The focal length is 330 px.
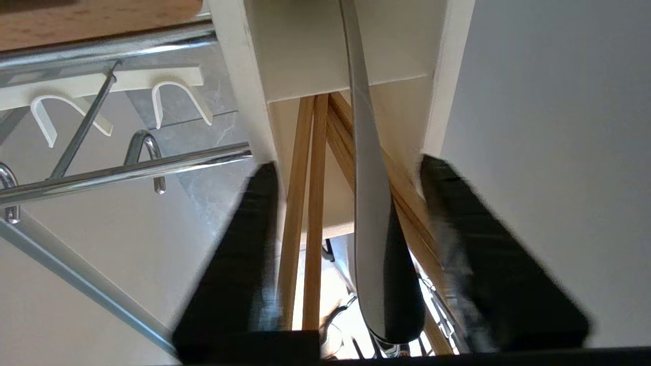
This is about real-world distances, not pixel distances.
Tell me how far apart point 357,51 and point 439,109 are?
0.138 ft

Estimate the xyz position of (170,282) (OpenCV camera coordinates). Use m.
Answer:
(-0.295, 0.181, 0.625)

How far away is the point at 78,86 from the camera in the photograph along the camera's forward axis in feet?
0.76

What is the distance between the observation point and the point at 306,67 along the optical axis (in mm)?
138

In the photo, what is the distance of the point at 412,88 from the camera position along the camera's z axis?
0.15 m

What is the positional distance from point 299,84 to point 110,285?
0.45m

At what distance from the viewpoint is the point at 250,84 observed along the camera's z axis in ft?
0.37

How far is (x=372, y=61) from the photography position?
0.14 metres

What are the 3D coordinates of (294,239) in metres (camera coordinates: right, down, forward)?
(-0.014, 0.024, 0.153)

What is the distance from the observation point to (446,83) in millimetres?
130

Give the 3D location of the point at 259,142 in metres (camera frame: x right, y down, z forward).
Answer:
(-0.027, -0.019, 0.134)

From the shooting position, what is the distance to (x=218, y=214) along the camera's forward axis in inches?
39.13

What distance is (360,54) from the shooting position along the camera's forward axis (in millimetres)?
137

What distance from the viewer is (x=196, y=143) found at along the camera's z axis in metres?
0.76
